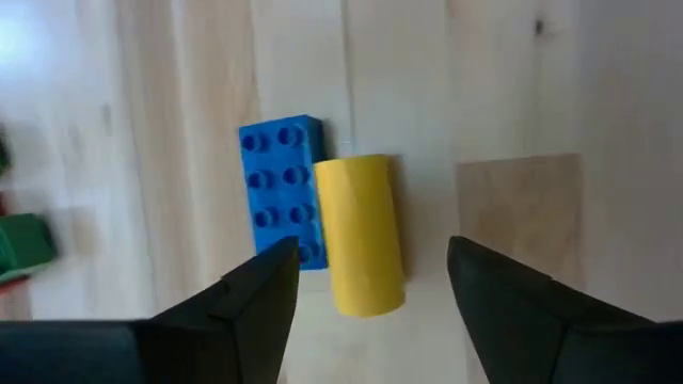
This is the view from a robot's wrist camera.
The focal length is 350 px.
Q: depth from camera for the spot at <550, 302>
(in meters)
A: Around 0.065 meters.
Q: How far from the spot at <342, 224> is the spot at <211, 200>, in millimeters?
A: About 80 millimeters.
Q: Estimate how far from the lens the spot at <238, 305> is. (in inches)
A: Depth: 2.5 inches.
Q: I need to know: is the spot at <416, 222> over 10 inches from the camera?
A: No.
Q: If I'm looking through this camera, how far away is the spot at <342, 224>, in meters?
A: Depth: 0.130 meters.
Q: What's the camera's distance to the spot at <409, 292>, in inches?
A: I'd say 6.0 inches.
